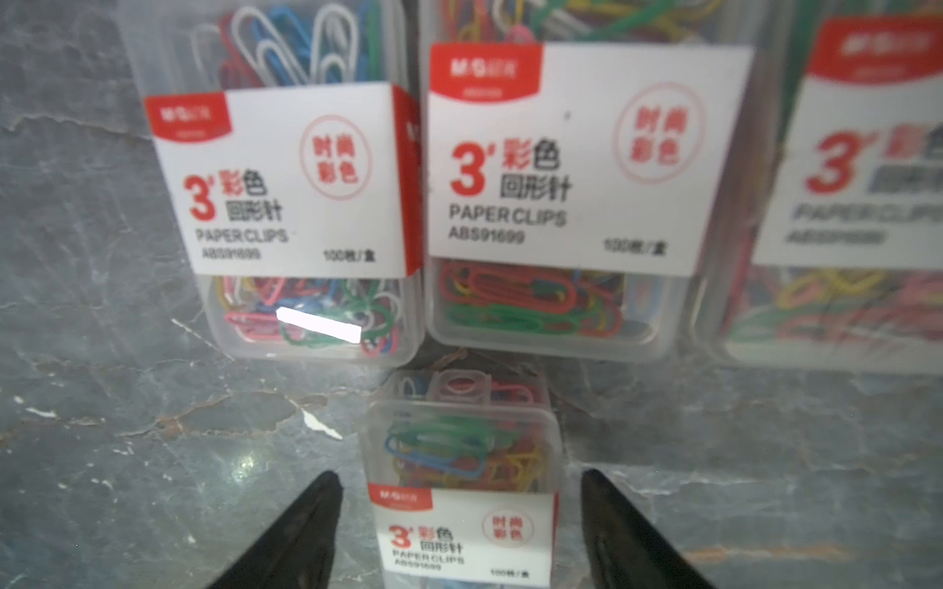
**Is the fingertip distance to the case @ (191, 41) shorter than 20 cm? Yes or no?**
yes

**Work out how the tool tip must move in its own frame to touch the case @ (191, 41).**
left: 5.2 cm, up: 10.0 cm and forward: 1.2 cm

